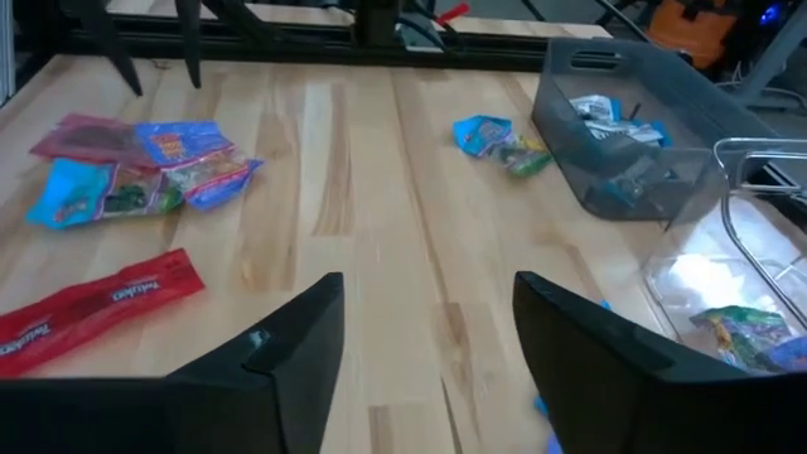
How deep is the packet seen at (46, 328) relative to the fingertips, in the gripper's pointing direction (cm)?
9.7 cm
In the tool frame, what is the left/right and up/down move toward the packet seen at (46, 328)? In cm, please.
21.1 cm left; 8.1 cm down
